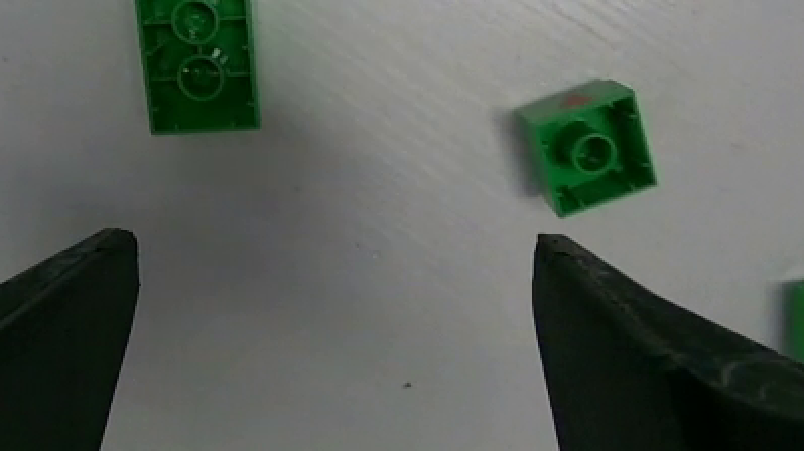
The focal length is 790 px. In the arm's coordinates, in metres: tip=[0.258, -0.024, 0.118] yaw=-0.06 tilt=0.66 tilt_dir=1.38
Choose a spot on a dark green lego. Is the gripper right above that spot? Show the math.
Dark green lego: pixel (194, 7)
Going straight down, the gripper lands at: (311, 136)
Error right in the image: about -0.034 m
Error up in the image: about 0.041 m
Image right, in the arm's axes = (cos(yaw), sin(yaw)) = (cos(-0.06), sin(-0.06)) = (0.998, -0.060)
Image up, in the arm's axes = (-sin(yaw), cos(yaw)) = (0.060, 0.998)
Move = error right * image right + error up * image up = -0.034 * (0.998, -0.060) + 0.041 * (0.060, 0.998) = (-0.031, 0.043) m
Target = tip + move = (0.258, -0.024) + (-0.031, 0.043) = (0.227, 0.019) m
Distance to move = sqrt((-0.031)^2 + 0.043^2) = 0.053 m
Lined up (within 0.02 m)? 0.053 >= 0.02, so no
